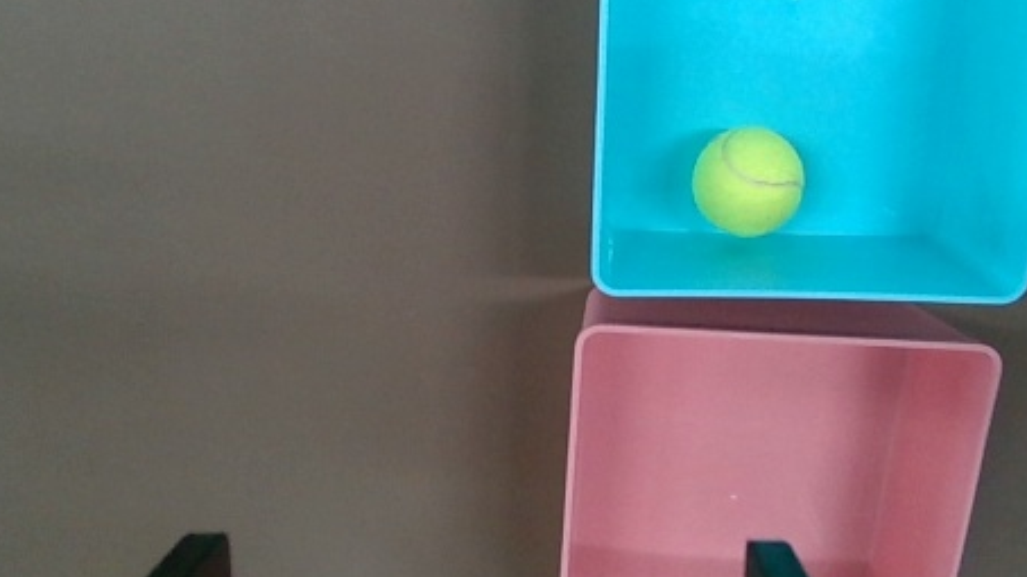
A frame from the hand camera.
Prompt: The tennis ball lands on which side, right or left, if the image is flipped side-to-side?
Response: left

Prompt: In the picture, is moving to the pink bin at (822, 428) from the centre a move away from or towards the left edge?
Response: away from

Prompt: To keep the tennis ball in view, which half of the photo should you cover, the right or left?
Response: left

